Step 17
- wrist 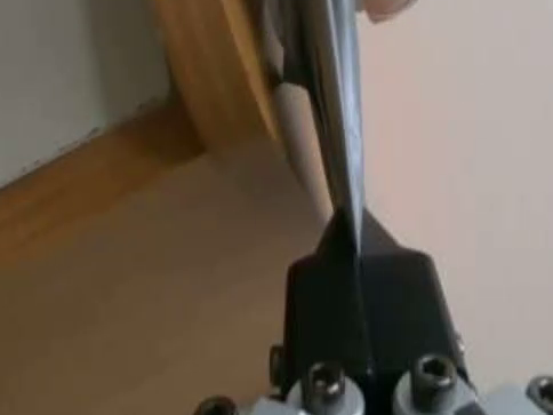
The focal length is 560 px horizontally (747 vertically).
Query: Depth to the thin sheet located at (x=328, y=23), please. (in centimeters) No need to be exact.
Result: 11 cm
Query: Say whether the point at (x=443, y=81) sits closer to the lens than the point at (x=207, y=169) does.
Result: no
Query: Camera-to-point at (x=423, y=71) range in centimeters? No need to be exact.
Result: 44 cm
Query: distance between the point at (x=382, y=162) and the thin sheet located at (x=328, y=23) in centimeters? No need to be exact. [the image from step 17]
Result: 34 cm
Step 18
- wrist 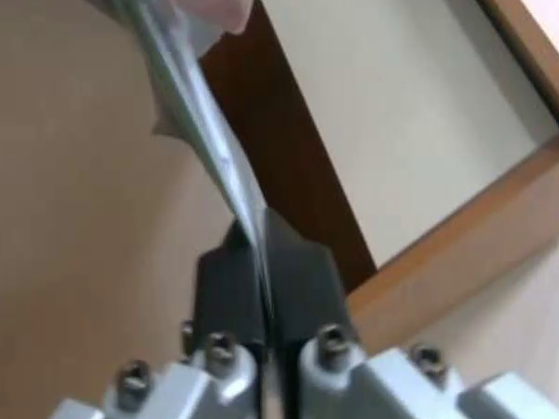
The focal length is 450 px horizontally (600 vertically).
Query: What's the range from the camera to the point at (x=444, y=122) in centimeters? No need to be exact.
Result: 37 cm
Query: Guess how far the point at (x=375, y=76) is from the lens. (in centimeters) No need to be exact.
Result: 40 cm
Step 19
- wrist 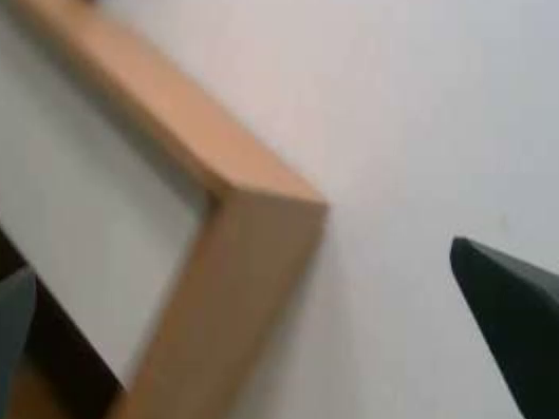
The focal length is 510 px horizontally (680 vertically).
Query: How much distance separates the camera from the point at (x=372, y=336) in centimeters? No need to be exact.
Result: 69 cm
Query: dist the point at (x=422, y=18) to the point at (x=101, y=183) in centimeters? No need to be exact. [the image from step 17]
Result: 39 cm
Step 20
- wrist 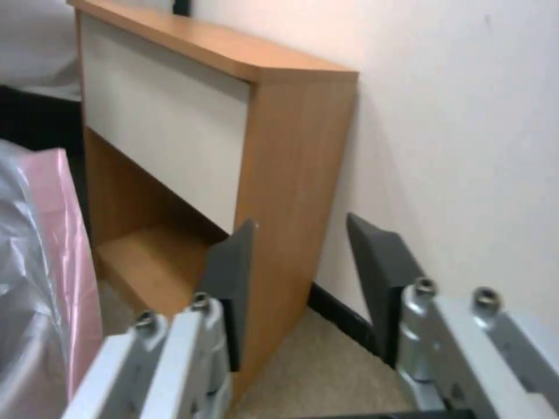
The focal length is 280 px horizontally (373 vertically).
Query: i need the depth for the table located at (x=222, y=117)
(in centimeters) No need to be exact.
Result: 33 cm
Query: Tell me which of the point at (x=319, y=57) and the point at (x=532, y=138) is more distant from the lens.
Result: the point at (x=319, y=57)
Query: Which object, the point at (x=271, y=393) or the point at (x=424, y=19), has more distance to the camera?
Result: the point at (x=271, y=393)
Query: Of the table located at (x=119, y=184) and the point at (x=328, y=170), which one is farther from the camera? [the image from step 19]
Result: the point at (x=328, y=170)
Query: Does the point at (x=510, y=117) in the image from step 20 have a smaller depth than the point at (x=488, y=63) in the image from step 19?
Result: yes
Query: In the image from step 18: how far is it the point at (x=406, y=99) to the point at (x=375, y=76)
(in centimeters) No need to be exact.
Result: 3 cm
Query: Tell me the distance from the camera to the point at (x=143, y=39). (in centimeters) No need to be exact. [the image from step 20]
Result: 38 cm
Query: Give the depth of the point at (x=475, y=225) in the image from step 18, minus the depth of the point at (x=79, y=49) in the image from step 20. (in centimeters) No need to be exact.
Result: -12 cm
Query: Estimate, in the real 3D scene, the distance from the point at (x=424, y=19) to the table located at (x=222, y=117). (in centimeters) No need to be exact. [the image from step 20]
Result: 38 cm
